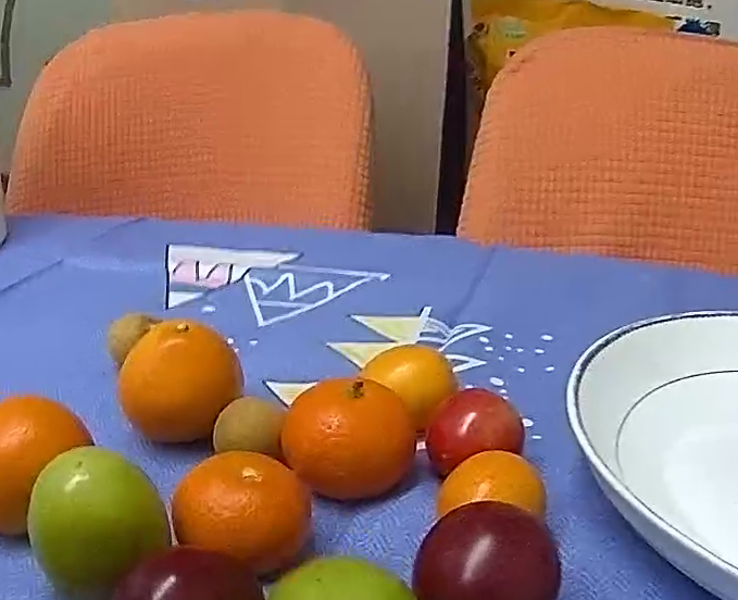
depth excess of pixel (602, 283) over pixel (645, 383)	159 mm
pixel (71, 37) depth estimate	1236 mm
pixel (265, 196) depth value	683 mm
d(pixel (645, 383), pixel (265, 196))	447 mm
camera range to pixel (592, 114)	606 mm
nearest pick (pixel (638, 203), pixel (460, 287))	pixel (460, 287)
